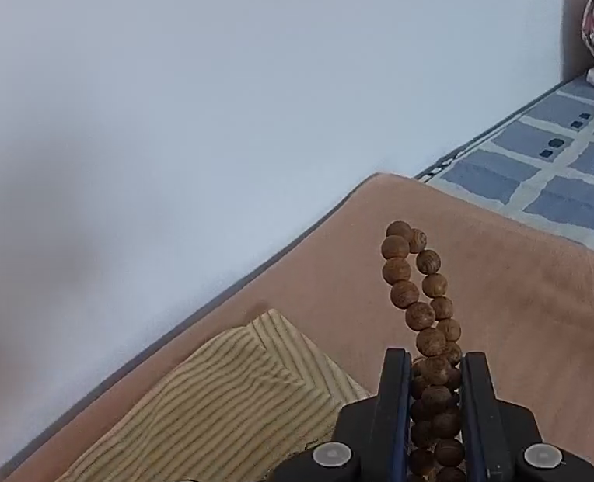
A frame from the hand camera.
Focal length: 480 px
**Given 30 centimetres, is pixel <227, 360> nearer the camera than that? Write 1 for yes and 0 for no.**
0

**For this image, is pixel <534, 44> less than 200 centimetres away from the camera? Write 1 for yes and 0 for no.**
1

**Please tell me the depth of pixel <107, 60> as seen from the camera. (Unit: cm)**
34.7

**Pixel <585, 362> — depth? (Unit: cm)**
35.8

